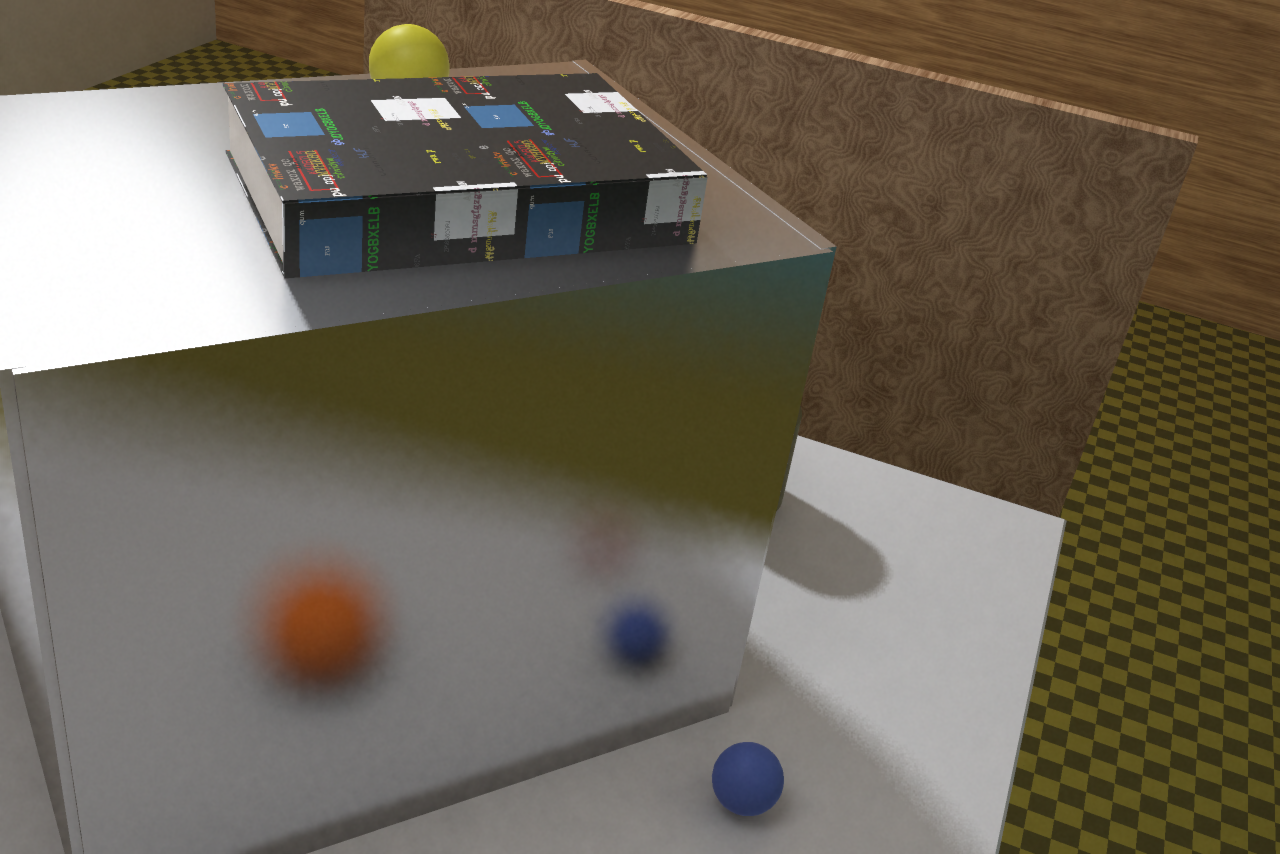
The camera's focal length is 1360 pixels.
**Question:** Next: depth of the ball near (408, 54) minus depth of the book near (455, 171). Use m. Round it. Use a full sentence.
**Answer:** Measured from the camera, the ball near (408, 54) sits behind the book near (455, 171) by 0.12 m.

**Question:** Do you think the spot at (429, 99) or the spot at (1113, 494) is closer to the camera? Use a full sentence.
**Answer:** In the comparison between the spot at (429, 99) and the spot at (1113, 494), the closer to the camera is the spot at (429, 99).

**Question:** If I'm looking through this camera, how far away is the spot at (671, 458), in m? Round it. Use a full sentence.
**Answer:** The depth of the spot at (671, 458) is 0.67 m.

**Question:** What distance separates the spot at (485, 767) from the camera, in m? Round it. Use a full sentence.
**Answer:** Relative to the camera, the spot at (485, 767) sits at a depth of 0.73 m.

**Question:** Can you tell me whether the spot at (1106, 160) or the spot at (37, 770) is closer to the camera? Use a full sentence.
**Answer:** Between the spot at (37, 770) and the spot at (1106, 160), the nearer to the camera turns out to be the spot at (37, 770).

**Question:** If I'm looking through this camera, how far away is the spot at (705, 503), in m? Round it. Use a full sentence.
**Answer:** The spot at (705, 503) sits 0.71 m from the camera.

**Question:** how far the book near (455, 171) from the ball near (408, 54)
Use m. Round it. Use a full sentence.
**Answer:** The book near (455, 171) and the ball near (408, 54) are 0.15 m apart.

